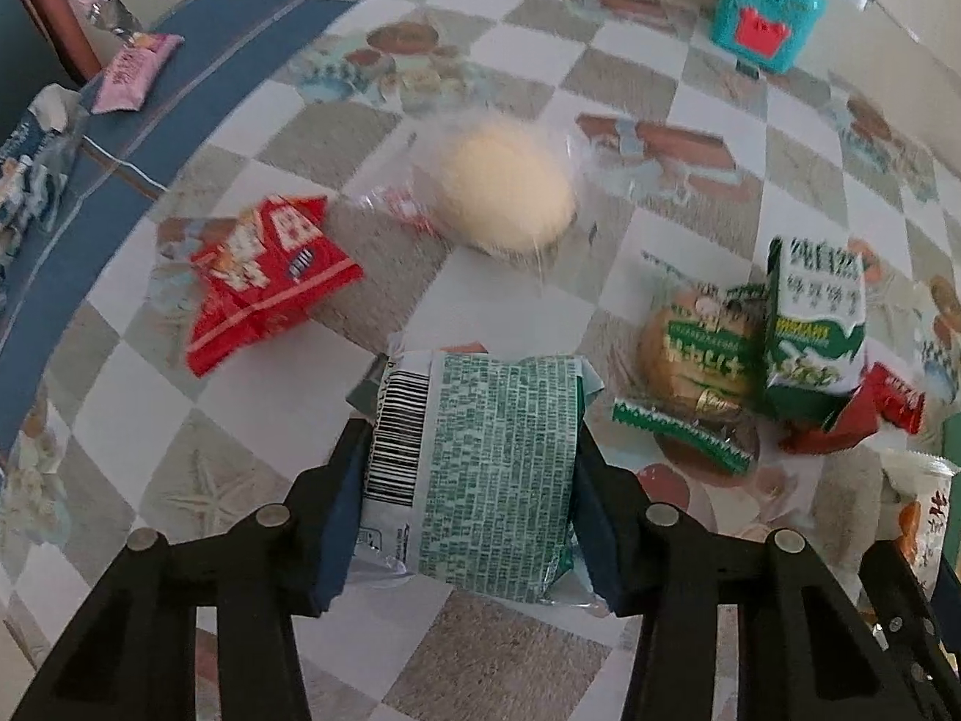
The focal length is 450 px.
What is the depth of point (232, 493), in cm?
15.8
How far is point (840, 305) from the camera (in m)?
0.126
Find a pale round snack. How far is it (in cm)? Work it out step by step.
Pixel: (506, 192)
Endpoints: (452, 142), (555, 241)
Size in pixels = √((555 − 452)² + (241 − 142)²) = 143 px
Physical size ≈ 5.7 cm
Distance = focal length × physical size ÷ size in pixels = 450 × 5.7 ÷ 143 = 17.9 cm
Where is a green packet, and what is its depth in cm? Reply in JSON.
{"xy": [816, 324], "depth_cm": 12.7}
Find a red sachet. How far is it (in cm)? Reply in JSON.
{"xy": [273, 265], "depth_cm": 15.5}
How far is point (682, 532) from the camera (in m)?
0.068
